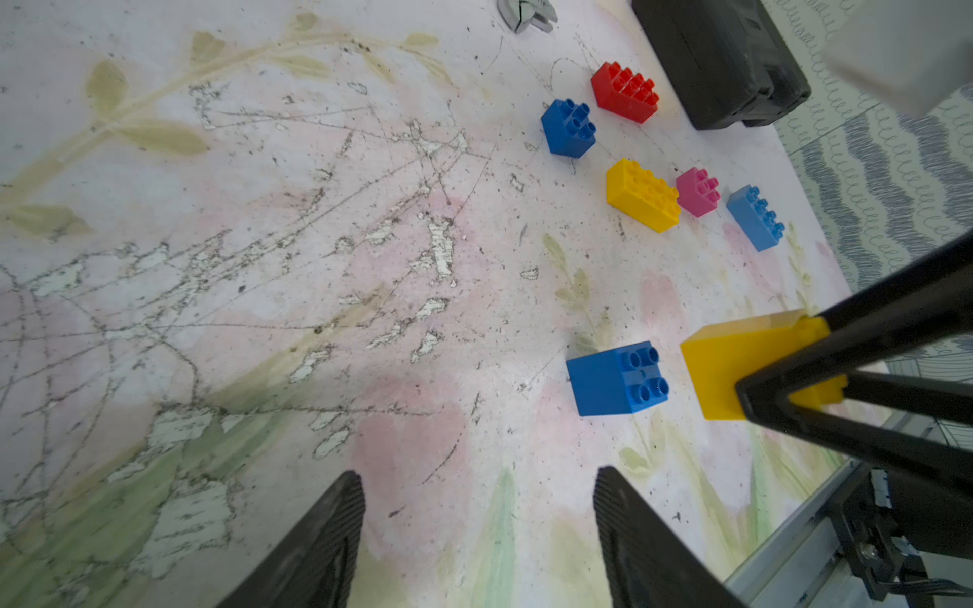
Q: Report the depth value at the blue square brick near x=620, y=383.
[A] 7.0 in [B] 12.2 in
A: A
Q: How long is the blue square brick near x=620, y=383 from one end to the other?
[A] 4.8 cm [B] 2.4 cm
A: A
